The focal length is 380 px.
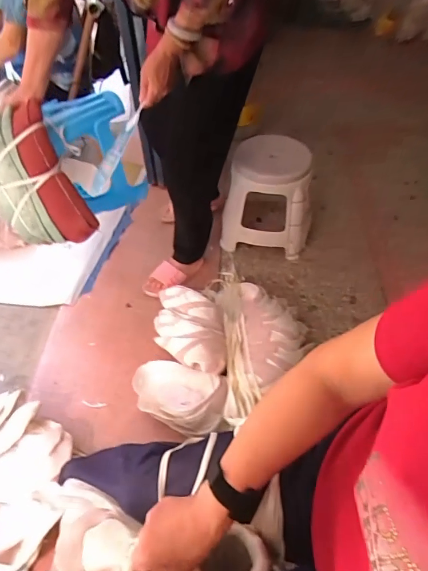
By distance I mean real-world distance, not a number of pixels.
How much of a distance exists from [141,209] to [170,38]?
82.6 cm

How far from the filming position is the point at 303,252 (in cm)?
137.7

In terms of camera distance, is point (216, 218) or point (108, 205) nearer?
point (108, 205)

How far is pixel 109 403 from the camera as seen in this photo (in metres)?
1.039

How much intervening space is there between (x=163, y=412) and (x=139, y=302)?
44.5 cm

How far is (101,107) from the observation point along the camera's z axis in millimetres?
1049

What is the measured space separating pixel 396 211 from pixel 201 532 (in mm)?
1424

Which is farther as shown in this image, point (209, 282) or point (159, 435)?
point (209, 282)

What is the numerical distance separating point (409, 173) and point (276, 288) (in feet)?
3.044

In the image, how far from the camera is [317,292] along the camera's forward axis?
4.171 feet

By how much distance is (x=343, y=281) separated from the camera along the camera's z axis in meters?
1.300

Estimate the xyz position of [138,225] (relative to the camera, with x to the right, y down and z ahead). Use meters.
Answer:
(-0.299, -0.240, 1.528)

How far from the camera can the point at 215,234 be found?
137.9cm

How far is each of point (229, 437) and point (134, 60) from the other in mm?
1285

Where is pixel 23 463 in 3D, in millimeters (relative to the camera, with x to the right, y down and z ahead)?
(-425, 399, 860)

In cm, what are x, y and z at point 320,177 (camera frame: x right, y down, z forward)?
(49.3, -50.1, 178.6)

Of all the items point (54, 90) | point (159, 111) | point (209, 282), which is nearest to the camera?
point (159, 111)

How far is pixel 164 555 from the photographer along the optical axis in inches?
15.71

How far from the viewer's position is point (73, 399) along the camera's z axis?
104.6cm

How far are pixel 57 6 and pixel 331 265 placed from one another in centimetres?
105.4

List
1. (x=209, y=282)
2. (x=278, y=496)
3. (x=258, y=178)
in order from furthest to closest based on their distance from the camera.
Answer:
(x=209, y=282) → (x=258, y=178) → (x=278, y=496)

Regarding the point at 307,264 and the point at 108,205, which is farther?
the point at 307,264

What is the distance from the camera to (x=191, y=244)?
1358 mm
